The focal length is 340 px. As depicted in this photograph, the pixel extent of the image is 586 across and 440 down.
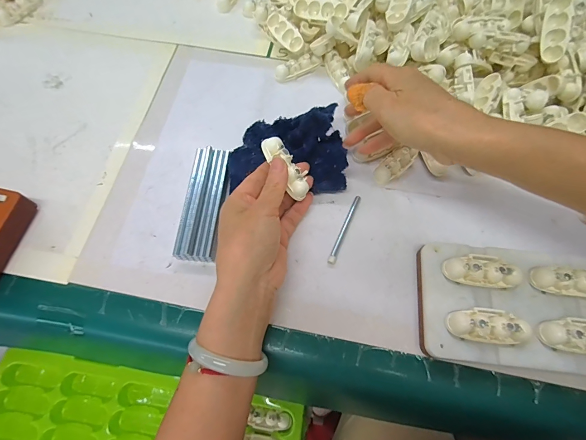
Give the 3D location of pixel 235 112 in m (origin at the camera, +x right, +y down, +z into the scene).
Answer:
(-0.067, -0.125, 0.392)

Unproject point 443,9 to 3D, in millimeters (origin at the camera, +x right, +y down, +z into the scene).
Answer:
(202, -283, 454)

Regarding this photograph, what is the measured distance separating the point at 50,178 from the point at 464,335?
0.428 metres

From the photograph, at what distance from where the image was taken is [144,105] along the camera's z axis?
1.313ft

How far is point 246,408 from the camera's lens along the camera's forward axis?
25.5 cm

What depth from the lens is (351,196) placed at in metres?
0.349

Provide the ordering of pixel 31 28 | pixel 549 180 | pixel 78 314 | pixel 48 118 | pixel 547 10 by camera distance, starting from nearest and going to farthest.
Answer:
pixel 549 180 < pixel 78 314 < pixel 547 10 < pixel 48 118 < pixel 31 28

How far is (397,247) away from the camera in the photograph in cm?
32.8

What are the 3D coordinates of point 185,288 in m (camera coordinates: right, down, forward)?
(-0.099, 0.063, 0.313)

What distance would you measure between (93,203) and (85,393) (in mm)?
267

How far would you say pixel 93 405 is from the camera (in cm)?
42.7

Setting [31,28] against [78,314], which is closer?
[78,314]

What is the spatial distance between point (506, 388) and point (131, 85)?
50.0 cm

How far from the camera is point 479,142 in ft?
0.734

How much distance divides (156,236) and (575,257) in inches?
15.54

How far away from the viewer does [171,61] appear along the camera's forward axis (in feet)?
1.394

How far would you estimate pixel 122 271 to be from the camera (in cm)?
31.7

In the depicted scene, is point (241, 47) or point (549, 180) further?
point (241, 47)

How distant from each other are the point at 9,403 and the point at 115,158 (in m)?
0.353

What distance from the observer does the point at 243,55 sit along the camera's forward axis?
429 mm

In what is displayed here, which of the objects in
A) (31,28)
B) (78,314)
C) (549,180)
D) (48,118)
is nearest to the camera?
(549,180)

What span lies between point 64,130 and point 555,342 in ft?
1.715

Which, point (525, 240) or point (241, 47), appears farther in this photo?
point (241, 47)
